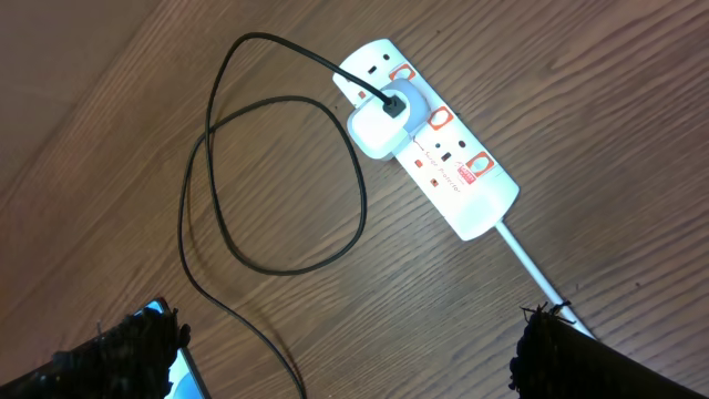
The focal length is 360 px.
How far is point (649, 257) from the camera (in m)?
0.287
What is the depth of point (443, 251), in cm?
34.2
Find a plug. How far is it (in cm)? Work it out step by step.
Location: (384, 125)
Opposite edges: (358, 144), (421, 95)
Apparent size = √((421 − 358)² + (144 − 95)²) = 80 px
Real size ≈ 6.6 cm
Depth = focal length × real size / apparent size = 360 × 6.6 / 80 = 29.7 cm
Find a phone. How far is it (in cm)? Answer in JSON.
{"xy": [181, 377], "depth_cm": 43.9}
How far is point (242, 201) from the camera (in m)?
0.419
